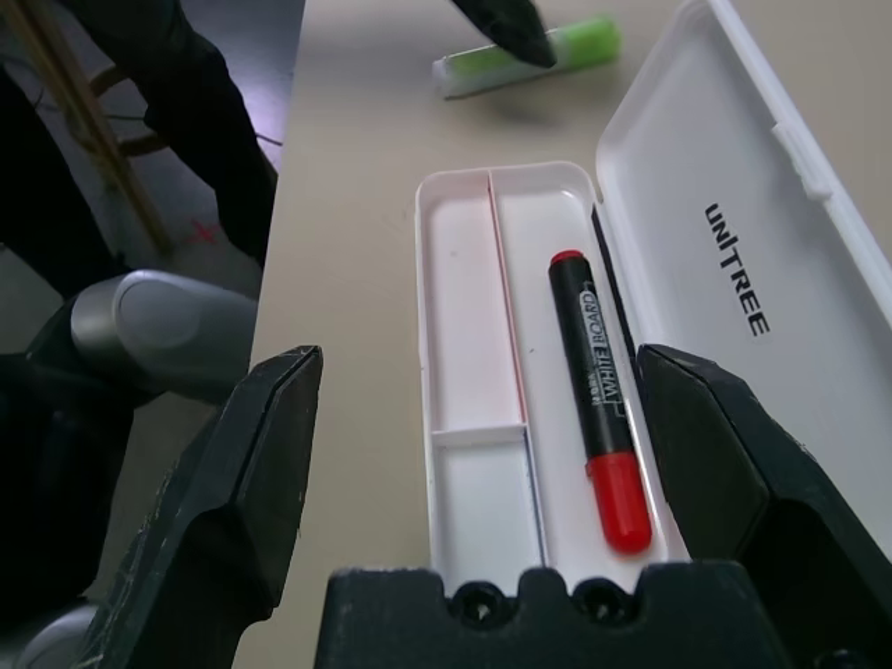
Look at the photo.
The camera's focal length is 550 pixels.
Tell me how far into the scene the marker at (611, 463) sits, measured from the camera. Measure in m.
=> 0.197 meters.
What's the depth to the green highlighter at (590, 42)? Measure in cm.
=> Looks like 32.9 centimeters.
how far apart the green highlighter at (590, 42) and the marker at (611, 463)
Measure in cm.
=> Around 26.2 centimeters.
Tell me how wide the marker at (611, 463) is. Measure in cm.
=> Something like 1.7 centimeters.
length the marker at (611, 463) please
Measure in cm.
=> close to 12.6 centimeters
